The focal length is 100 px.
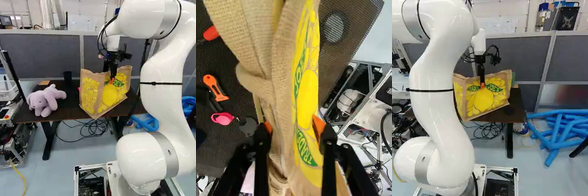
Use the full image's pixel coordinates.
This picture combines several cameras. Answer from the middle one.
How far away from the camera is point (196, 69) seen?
1.037ft

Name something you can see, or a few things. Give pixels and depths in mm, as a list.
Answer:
- red-handled screwdriver [210,33]: 269 mm

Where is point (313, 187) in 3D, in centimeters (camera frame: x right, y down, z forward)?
(3.5, 16.5, 16.8)

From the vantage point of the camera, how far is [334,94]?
865 millimetres

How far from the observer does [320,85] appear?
0.376m

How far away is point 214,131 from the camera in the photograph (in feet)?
1.380

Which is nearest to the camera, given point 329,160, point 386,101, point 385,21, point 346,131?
point 329,160

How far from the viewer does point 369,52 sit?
0.959m

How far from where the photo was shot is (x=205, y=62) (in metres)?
0.310

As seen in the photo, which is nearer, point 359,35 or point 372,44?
point 359,35

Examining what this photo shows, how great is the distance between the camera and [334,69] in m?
0.356

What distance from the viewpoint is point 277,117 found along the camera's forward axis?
84mm

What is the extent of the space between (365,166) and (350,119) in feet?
6.523

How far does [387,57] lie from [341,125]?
3.175ft

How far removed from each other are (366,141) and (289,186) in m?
0.865

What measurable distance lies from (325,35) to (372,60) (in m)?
1.008

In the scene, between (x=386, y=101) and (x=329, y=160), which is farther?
(x=386, y=101)

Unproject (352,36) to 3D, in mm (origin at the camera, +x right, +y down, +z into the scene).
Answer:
(193, -203, 318)
